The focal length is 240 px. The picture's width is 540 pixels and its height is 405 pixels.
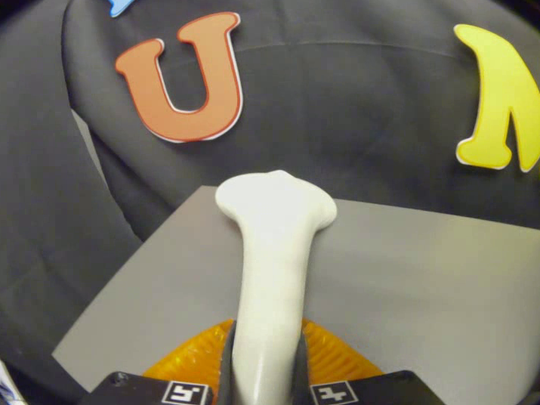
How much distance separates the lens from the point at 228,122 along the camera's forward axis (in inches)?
15.85

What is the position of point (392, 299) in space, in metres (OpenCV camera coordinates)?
(0.075, 0.065, 0.122)

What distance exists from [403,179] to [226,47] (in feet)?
1.317

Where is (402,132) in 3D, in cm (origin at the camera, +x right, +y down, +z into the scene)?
(22.0, -13.9, 34.7)

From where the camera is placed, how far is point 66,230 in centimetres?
40.2

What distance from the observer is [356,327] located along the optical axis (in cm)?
11.2

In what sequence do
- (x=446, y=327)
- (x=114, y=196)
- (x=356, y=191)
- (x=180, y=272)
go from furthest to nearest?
(x=114, y=196) → (x=356, y=191) → (x=180, y=272) → (x=446, y=327)

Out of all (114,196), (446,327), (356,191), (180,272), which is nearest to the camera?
(446,327)

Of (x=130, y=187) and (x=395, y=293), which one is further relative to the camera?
(x=130, y=187)

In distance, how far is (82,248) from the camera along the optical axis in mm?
442

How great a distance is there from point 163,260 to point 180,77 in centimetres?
37.6

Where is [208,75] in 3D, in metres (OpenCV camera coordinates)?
(-0.102, -0.252, 0.351)

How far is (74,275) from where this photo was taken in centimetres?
41.5

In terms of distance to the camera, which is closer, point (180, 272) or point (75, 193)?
point (180, 272)

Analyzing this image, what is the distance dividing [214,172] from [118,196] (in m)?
0.283

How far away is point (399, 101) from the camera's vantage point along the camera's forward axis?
31.6cm

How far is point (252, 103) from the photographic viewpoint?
376mm

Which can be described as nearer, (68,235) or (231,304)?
(231,304)

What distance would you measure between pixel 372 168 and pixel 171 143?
1.283 feet

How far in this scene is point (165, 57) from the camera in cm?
33.9

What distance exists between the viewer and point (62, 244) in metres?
0.392

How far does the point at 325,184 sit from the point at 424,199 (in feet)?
0.661

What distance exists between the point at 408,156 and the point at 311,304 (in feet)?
1.185
